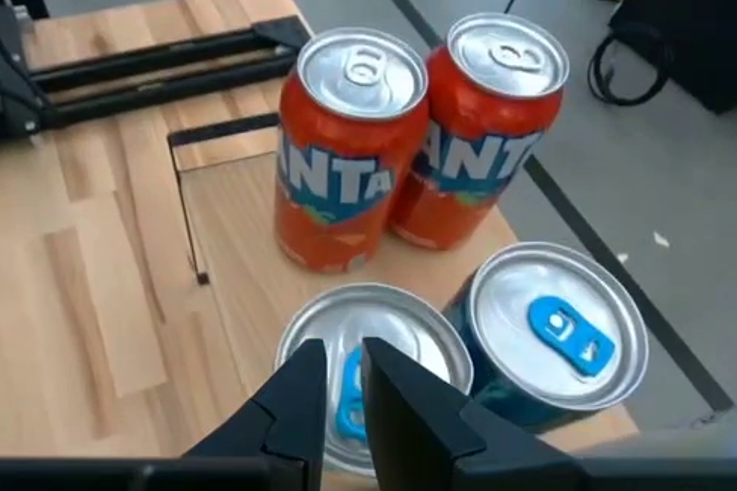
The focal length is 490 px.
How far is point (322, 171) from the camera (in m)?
0.209
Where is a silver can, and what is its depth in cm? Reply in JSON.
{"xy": [541, 313], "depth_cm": 14.0}
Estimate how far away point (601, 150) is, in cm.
177.2
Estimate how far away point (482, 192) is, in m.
0.247
